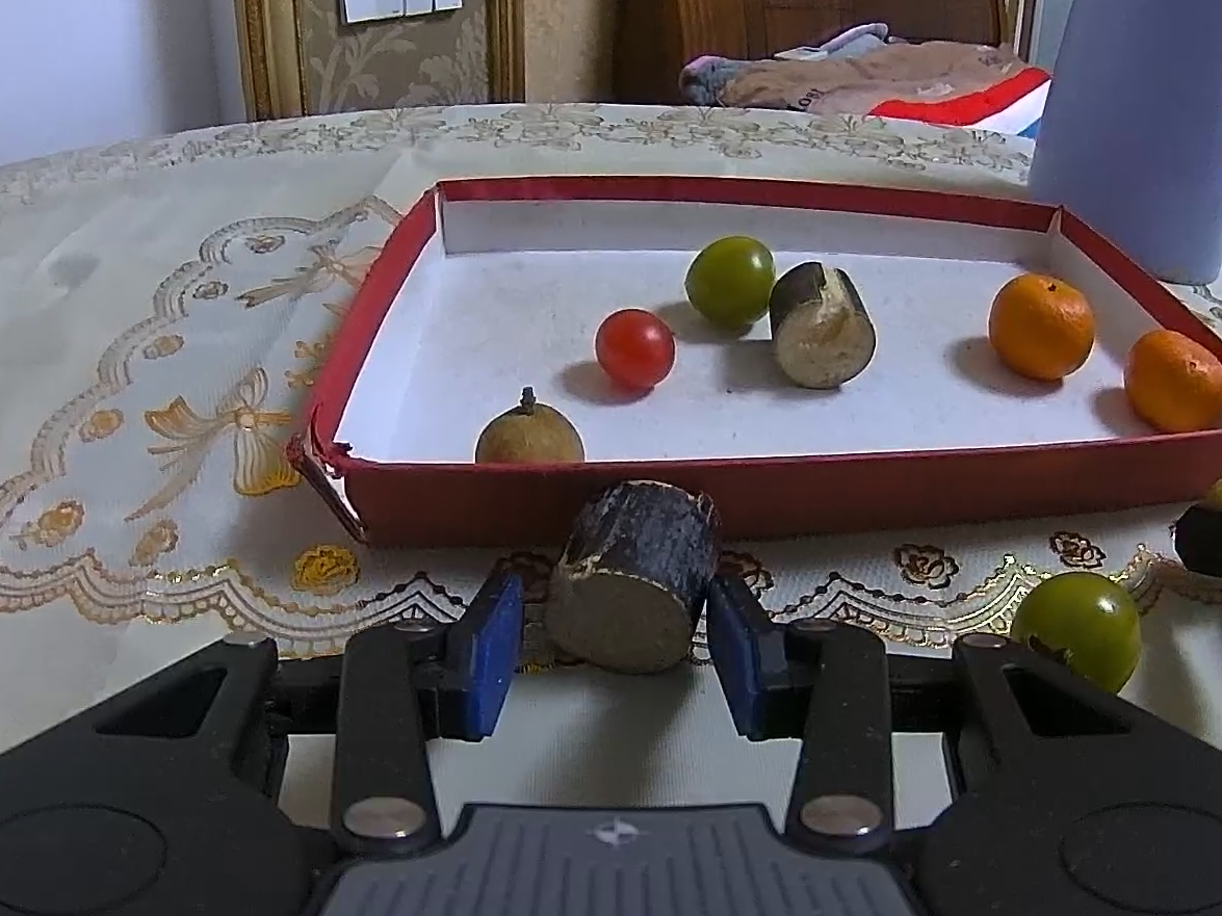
Prompt: If the brown fruit at column 531, row 435 is pushed straight away from the green fruit at column 1081, row 622, which way does the brown fruit at column 531, row 435 slide in the image, right or left?
Response: left

Prompt: Adding atmospheric haze in post, where far objects fade toward gray, which of the green fruit at column 1081, row 622 or the cherry tomato at column 630, row 345 would fade more toward gray?
Response: the cherry tomato

Prompt: In the camera's view, should the gripper head left or right to get from the green fruit at column 1081, row 622 to the brown fruit at column 531, row 435?
Response: left

Prompt: Adding atmospheric haze in post, where far objects fade toward gray, which of the cherry tomato at column 630, row 345 or the green fruit at column 1081, row 622 would keep more of its original color?
Response: the green fruit

